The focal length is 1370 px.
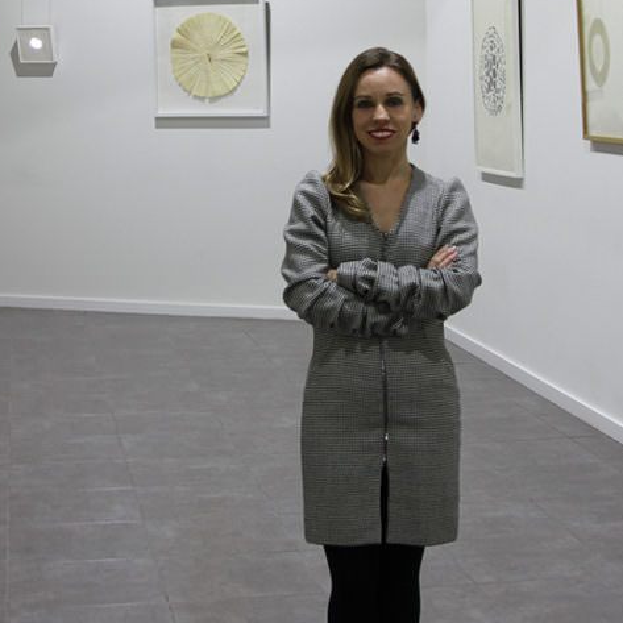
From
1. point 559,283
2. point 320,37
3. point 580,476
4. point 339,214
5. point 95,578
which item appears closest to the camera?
point 339,214

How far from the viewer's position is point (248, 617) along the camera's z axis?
406 cm

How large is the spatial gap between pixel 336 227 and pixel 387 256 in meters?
0.13

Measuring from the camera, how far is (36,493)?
5.33m

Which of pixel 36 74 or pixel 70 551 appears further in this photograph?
pixel 36 74

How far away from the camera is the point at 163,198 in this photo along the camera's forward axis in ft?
31.9

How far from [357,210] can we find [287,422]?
3614mm

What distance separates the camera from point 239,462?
19.0ft

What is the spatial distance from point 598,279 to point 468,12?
2464mm

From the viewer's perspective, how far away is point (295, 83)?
943cm

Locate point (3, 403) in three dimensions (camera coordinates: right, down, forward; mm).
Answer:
(-1560, 466, 6876)

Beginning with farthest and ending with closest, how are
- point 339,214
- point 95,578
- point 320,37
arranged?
point 320,37, point 95,578, point 339,214

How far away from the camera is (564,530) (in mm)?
4853

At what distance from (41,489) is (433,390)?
2.84 metres

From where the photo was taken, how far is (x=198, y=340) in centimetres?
871

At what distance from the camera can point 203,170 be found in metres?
9.63

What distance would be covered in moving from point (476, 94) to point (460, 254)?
16.6 ft

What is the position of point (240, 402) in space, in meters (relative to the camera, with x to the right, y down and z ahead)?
(-0.36, 0.46, 6.94)

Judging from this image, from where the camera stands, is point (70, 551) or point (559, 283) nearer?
point (70, 551)

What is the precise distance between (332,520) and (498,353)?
194 inches

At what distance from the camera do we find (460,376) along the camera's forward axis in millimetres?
7636

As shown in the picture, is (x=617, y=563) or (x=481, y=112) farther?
(x=481, y=112)

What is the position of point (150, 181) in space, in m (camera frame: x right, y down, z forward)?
(-1.14, -0.93, 9.73)
